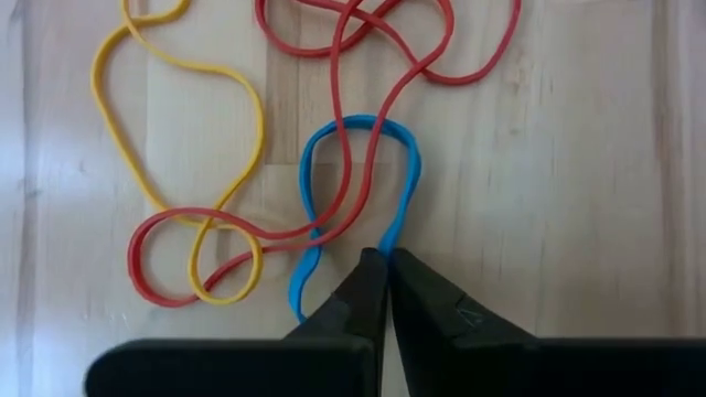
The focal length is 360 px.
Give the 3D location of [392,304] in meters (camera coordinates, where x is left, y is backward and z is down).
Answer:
(-0.010, -0.096, 0.028)

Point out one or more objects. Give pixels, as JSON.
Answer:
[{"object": "blue band", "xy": [414, 168]}, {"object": "yellow band", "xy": [181, 121]}]

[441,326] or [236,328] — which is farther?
[236,328]

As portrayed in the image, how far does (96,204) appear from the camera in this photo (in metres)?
0.125

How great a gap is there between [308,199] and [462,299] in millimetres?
57

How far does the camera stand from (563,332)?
0.102 m

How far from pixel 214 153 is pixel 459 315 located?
0.304 feet

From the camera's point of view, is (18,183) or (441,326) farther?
(18,183)

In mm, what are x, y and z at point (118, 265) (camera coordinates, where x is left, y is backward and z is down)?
(82, -123, 22)

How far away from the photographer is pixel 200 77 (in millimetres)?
120

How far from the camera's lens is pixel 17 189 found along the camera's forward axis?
12.9cm

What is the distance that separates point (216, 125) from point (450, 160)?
0.077 metres

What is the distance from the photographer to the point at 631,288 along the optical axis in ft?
0.328

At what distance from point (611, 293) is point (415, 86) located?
83 mm

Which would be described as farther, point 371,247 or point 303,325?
point 371,247

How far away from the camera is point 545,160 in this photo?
10.4 centimetres

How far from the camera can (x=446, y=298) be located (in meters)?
0.073

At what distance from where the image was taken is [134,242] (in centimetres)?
11.9
